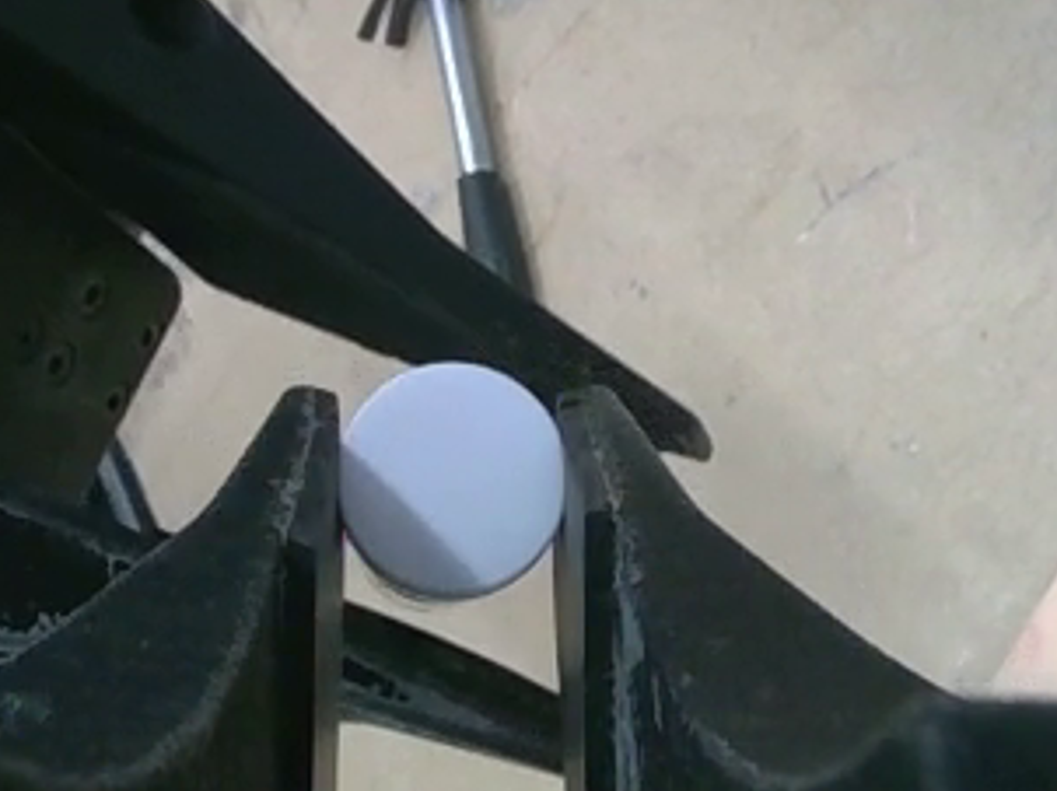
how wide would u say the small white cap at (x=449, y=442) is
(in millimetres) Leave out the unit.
19
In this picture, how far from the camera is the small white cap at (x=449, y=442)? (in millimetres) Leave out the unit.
129
